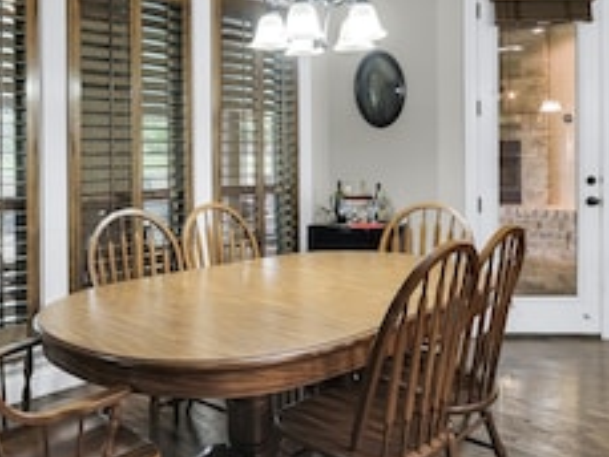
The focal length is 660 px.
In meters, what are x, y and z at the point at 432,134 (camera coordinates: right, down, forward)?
(0.77, -0.63, 4.40)

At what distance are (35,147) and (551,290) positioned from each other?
336 centimetres

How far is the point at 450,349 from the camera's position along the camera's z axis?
1917 mm

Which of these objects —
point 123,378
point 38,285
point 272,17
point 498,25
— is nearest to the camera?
point 123,378

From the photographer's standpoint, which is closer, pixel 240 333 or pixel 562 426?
pixel 240 333

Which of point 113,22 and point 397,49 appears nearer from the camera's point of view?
point 113,22

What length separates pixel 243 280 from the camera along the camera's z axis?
2554 millimetres

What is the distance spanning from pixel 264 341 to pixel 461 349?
25.9 inches

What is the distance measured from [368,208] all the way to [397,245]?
0.98 metres

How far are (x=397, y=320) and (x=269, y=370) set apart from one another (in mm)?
363

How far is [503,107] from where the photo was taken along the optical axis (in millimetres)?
4470

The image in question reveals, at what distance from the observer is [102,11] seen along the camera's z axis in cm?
322

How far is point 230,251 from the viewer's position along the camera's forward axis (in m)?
3.50

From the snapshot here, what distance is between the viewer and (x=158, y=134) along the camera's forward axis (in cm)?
361

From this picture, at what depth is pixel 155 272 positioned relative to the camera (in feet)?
9.75

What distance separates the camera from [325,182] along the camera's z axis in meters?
4.83

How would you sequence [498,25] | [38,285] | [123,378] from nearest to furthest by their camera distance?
[123,378]
[38,285]
[498,25]

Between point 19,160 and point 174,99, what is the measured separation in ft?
3.41

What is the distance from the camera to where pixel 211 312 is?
6.78ft

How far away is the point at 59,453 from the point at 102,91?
202 cm

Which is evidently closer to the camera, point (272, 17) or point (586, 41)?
point (272, 17)

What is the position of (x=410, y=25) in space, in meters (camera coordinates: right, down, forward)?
(0.66, -1.35, 4.40)

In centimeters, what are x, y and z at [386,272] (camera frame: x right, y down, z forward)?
(30, 16, 274)
